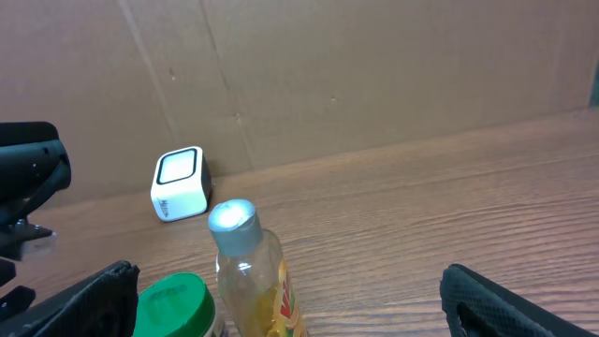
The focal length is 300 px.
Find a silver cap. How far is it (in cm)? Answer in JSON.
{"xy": [234, 223], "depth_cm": 18.3}
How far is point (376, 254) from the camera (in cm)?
35.5
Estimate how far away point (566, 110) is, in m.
0.567
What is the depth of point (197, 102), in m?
0.607
